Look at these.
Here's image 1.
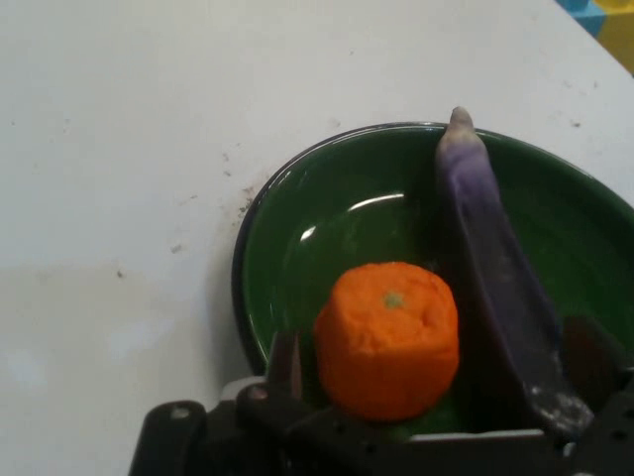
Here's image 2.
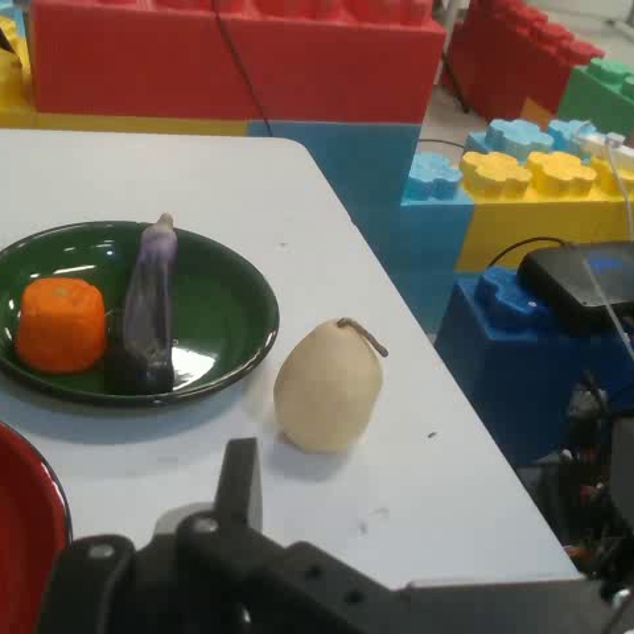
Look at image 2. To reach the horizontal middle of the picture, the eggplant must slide right.
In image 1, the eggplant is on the right.
